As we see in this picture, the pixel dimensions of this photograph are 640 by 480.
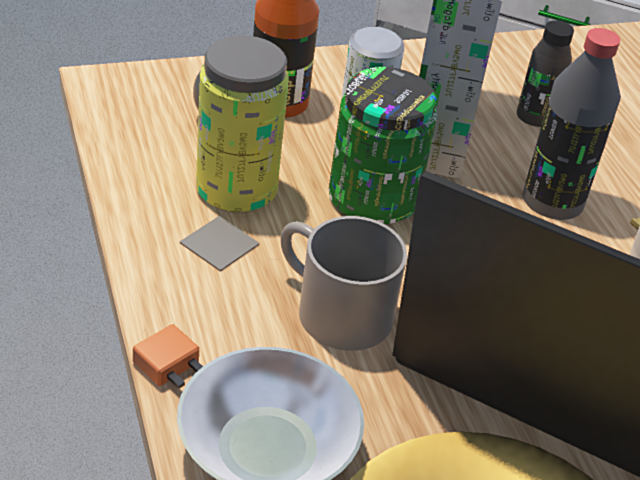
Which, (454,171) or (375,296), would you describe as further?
(454,171)

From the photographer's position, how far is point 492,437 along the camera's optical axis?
2.961 ft

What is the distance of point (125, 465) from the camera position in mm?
1898

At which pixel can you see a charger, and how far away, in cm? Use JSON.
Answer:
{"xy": [167, 356], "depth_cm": 92.6}

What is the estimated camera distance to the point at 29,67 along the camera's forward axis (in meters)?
2.700

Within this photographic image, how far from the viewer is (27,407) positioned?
1.965 meters

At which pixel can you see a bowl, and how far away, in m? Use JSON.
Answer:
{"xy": [270, 417], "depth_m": 0.911}

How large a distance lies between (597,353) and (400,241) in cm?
20.4

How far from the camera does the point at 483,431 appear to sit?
3.044 feet

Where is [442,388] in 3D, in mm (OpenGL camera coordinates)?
(101, -123, -957)

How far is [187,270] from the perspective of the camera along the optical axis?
1030 millimetres

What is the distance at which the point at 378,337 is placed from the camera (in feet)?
3.217

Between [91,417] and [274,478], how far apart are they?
45.57 inches

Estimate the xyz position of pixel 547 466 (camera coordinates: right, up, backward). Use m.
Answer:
(0.175, -0.174, -0.890)

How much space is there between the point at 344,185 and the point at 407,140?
0.084m

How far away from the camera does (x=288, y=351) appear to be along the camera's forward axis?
0.917m

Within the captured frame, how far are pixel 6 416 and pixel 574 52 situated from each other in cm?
113.6

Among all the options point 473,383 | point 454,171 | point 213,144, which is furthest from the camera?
point 454,171

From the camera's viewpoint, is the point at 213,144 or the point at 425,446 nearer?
the point at 425,446
